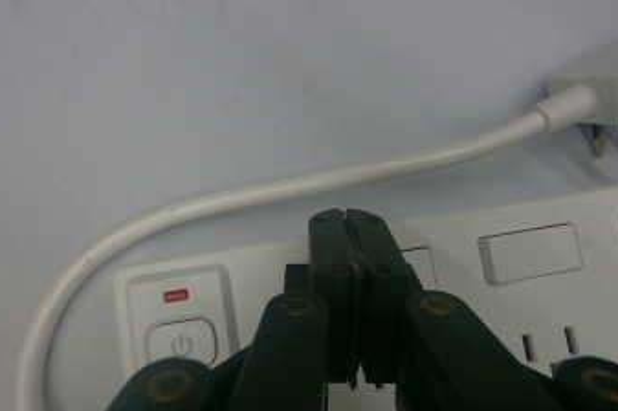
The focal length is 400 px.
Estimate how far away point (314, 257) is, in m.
0.081
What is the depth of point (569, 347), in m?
0.113
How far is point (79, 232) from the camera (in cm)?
13.9
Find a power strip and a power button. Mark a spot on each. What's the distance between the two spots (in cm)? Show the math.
Power strip: pixel (571, 268), depth ≈ 11.4 cm
Power button: pixel (182, 338), depth ≈ 10.9 cm
Offset across the image ≈ 11.2 cm
Depth offset = 11.4 − 10.9 = 0.5 cm
Total distance = √(offset across the image² + depth offset²) = √(11.2² + 0.5²) = 11.2 cm
